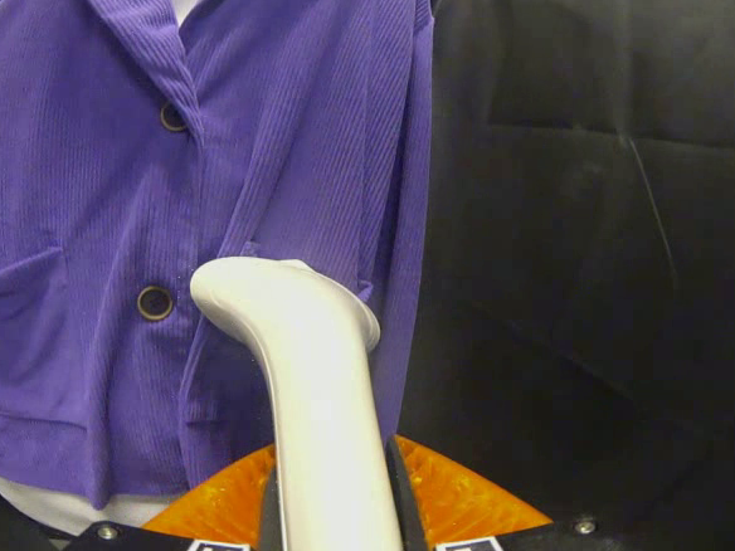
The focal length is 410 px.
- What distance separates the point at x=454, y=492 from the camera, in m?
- The camera is 0.097 meters from the point at x=454, y=492.
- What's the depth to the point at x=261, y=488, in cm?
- Depth: 10.0 centimeters.
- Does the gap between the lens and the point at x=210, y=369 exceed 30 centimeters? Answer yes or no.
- No.
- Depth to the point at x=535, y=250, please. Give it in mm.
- Close to 650 millimeters.
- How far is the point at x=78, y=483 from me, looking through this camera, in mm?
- 231 millimeters.
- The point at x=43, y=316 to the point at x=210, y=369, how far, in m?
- Close to 0.121 meters.
